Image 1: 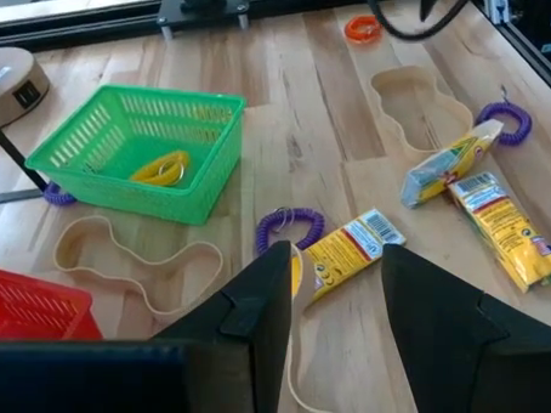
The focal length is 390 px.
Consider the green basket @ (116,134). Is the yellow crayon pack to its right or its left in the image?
right
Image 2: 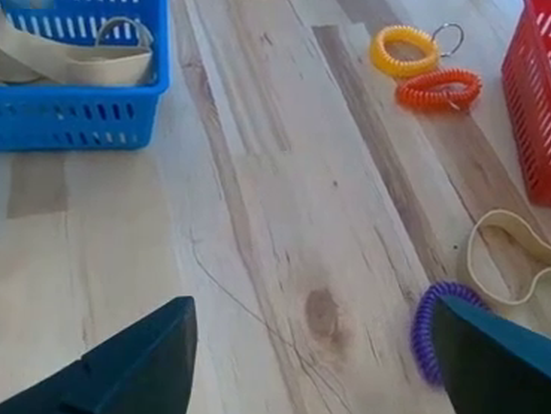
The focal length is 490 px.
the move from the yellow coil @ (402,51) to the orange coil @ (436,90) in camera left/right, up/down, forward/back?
1.9cm to the right / 3.5cm down / 2.0cm back
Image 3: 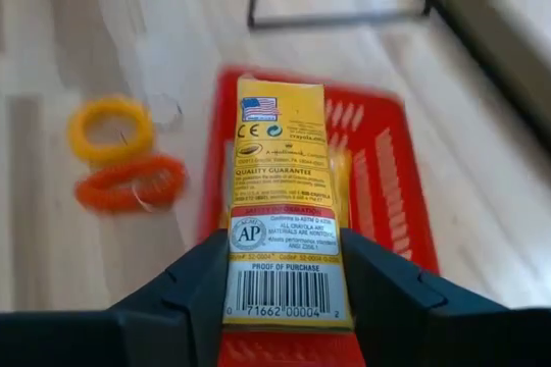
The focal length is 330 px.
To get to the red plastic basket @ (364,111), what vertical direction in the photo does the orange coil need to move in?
up
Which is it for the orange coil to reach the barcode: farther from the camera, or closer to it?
closer
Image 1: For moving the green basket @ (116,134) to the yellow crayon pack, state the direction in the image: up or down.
down
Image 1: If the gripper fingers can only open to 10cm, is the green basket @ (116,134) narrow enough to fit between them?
no
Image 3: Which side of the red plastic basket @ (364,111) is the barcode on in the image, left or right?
left
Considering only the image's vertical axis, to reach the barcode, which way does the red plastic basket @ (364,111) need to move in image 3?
down
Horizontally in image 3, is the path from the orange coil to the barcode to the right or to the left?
right
